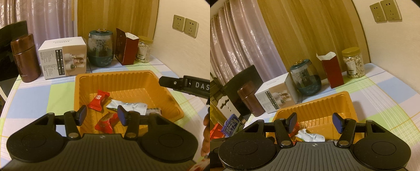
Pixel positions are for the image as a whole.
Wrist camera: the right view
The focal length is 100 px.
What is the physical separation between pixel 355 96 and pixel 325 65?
175 mm

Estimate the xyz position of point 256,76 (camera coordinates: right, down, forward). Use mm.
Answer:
(-567, -142, 837)

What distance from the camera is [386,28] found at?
263 mm

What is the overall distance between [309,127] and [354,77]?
12.62 inches

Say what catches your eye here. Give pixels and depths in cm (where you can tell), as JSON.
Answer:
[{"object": "blue milk carton", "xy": [231, 126]}, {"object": "orange plastic tray", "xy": [315, 105], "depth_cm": 32.4}, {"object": "silver snack packet", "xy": [311, 136], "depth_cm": 24.9}]

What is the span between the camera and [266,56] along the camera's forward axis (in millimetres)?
1267

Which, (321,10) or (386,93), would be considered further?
(321,10)

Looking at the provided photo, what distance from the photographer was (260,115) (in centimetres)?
50.3

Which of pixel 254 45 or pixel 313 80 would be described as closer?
pixel 313 80

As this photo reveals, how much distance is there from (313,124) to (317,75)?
244mm

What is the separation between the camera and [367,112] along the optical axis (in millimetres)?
273

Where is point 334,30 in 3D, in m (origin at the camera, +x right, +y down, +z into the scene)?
(0.109, -0.327, 0.447)

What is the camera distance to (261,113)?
0.505 metres

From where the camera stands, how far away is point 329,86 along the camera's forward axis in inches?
19.36

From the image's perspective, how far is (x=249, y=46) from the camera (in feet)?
3.837

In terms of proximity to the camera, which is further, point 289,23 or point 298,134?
point 289,23

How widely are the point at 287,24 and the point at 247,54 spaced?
120.9 cm

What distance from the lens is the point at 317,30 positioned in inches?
17.55
